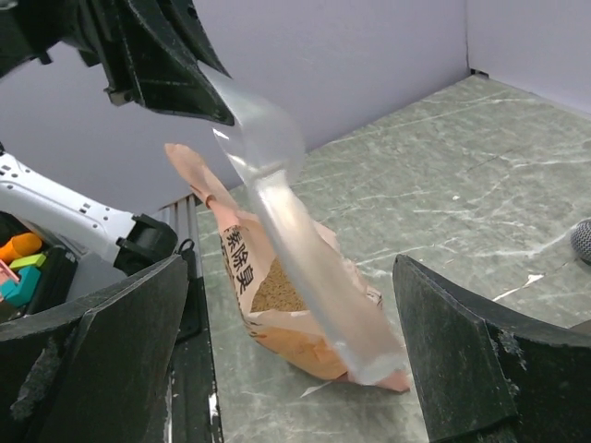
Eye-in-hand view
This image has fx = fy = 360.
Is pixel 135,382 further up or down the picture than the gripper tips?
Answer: down
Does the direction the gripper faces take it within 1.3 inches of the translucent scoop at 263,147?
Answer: yes
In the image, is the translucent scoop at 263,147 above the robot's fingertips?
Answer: yes
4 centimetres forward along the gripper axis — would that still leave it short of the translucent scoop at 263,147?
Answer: yes
